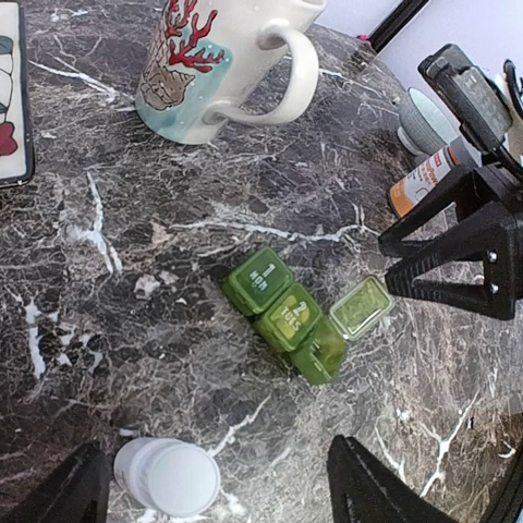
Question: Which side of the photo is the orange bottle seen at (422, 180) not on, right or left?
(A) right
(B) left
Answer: B

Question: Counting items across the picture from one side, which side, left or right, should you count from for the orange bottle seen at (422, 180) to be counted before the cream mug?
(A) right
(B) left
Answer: A

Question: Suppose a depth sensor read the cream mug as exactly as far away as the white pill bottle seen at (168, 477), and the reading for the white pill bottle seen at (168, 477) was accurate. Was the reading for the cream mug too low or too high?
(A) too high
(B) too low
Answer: B

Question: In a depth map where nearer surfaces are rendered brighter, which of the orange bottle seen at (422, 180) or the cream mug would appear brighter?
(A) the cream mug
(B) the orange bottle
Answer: A

